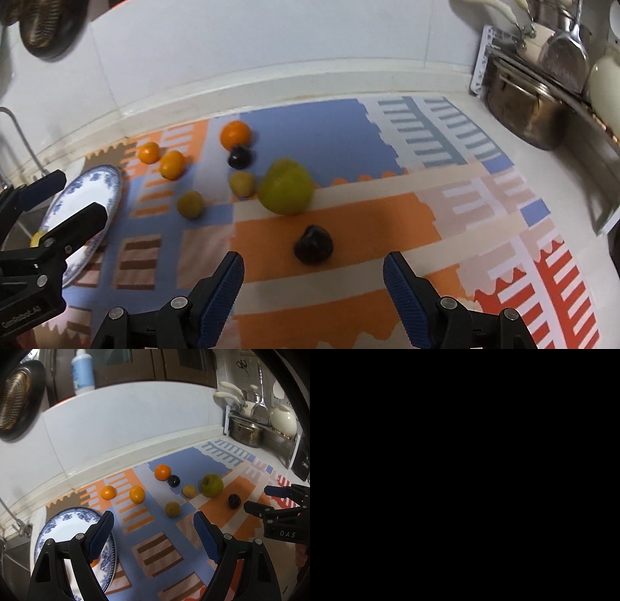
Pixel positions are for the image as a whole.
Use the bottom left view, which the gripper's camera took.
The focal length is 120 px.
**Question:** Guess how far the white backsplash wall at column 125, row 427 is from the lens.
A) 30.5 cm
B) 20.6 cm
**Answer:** A

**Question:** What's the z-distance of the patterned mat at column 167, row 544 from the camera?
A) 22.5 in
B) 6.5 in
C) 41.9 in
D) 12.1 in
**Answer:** B

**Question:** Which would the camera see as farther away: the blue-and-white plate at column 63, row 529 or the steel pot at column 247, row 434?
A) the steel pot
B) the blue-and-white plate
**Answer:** A

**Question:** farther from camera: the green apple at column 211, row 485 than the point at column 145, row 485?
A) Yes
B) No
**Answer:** B

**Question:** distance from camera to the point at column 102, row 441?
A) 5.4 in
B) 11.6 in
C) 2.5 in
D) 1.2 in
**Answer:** B

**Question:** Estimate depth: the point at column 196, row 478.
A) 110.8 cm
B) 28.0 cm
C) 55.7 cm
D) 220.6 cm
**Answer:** B

